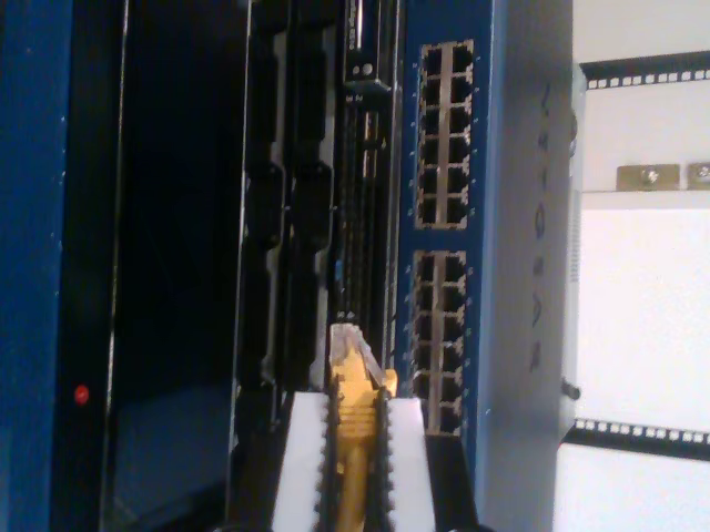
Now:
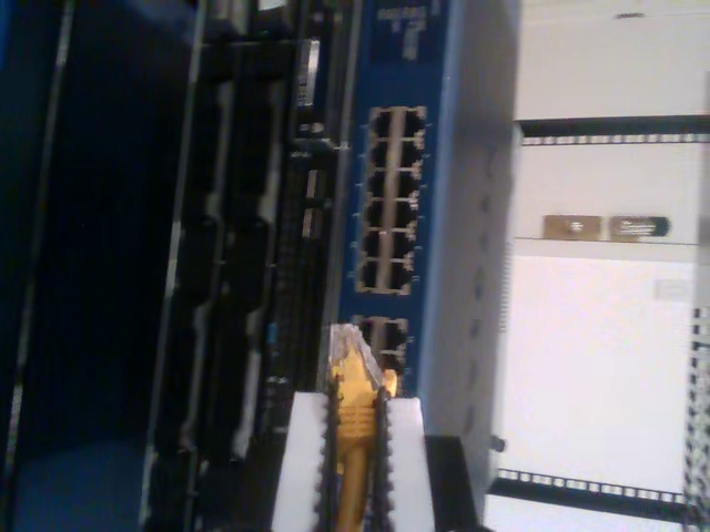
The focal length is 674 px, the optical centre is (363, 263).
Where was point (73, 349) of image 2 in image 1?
[158, 299]
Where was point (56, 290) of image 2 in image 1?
[139, 246]
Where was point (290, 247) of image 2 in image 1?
[350, 189]
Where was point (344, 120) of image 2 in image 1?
[395, 60]
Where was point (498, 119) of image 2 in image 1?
[553, 51]
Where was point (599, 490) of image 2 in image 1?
[679, 438]
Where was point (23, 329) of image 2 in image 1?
[113, 284]
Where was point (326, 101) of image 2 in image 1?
[376, 42]
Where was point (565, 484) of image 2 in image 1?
[644, 433]
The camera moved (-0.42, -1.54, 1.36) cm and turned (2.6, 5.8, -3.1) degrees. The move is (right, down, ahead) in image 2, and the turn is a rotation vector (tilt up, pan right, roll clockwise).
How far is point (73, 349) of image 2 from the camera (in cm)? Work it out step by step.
Match in image 1: (158, 299)
Lens distortion: small
Without the rotation = (158, 299) rotated by (-2.6, -5.8, 3.1) degrees = (77, 318)
Disparity in y = 318 - 349 = -31 px
Pixels from centre = 318 - 263 = 55 px
Depth = (focal length * move down - pixels from centre * move ahead) / disparity = (674 * (-1.54) - 55 * 1.36) / (-31) = (-1037.96 - 74.8) / (-31) = -1112.76 / (-31) = 35.9 cm
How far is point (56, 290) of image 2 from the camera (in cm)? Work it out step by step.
Match in image 1: (139, 246)
Lens distortion: small
Without the rotation = (139, 246) rotated by (-2.6, -5.8, 3.1) degrees = (61, 262)
Disparity in y = 262 - 290 = -28 px
Pixels from centre = 262 - 263 = -1 px
Depth = (focal length * move down - pixels from centre * move ahead) / disparity = (674 * (-1.54) - (-1) * 1.36) / (-28) = (-1037.96 - (-1.36)) / (-28) = -1036.6 / (-28) = 37.0 cm
